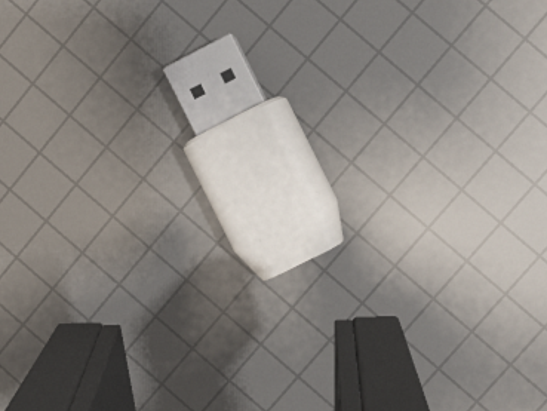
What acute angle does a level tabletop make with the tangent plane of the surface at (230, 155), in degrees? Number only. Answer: 0
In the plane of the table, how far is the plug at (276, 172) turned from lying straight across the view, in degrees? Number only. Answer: 63
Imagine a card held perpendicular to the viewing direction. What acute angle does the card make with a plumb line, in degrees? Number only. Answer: 82
